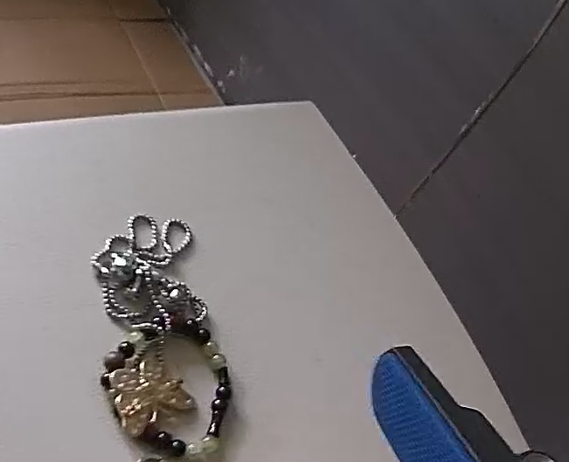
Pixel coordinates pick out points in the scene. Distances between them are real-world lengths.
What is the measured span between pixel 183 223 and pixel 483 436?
0.224 metres

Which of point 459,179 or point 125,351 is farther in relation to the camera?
point 459,179

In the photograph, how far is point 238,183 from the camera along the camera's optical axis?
12.79 inches

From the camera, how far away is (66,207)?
259 mm

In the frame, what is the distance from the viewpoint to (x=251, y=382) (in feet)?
0.825

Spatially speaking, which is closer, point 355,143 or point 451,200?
point 451,200

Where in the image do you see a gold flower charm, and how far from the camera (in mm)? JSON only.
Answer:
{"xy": [165, 396], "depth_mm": 222}

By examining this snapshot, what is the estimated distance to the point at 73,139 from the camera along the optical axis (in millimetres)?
287

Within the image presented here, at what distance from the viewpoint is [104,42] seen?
41.61 inches

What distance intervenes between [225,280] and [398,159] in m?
0.556

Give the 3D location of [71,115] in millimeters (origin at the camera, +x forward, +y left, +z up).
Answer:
(887, 374, 206)

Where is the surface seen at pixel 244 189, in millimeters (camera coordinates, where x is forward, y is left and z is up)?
(325, 24, 25)

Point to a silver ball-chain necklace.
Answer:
[143, 265]

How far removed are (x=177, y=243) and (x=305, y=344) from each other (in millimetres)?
86

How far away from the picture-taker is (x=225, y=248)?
29.2 cm

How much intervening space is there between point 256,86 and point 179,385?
33.40 inches

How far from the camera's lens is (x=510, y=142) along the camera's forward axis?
0.637 meters

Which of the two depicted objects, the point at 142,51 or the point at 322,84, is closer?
the point at 322,84

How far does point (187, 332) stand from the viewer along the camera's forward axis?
0.812ft
